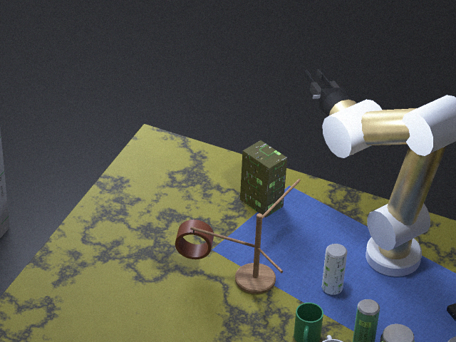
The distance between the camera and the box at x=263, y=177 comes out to 3.47 meters.
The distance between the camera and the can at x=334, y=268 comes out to 3.26 meters.
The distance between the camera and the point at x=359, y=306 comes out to 3.11 meters.
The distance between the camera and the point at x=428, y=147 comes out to 3.04 meters.
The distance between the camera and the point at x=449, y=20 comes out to 5.48 meters.
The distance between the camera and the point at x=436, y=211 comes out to 4.55 meters.
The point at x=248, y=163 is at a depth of 3.49 meters.
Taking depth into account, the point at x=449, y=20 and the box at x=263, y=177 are 2.27 meters apart.
